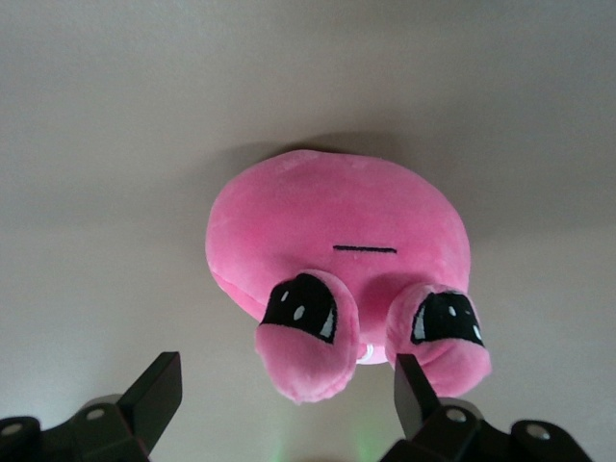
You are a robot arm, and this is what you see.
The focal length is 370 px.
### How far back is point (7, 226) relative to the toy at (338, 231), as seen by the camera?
From the viewpoint, point (7, 226) is farther than the toy at (338, 231) by approximately 13.4 cm.

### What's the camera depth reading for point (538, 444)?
Judging by eye, point (538, 444) is 9.2 cm from the camera.

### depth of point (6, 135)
In camera coordinates, point (6, 135) has a depth of 29.4 cm.

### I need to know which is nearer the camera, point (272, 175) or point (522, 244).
Of point (522, 244) and point (272, 175), the one nearer the lens is point (272, 175).

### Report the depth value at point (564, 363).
Point (564, 363) lies at roughly 45.4 cm from the camera.

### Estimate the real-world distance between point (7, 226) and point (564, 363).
Taking depth into account, point (7, 226) and point (564, 363) are 62.4 cm apart.

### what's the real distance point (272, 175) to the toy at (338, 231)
A straight line from point (272, 175) to the toy at (338, 231) would be 6.1 cm long.

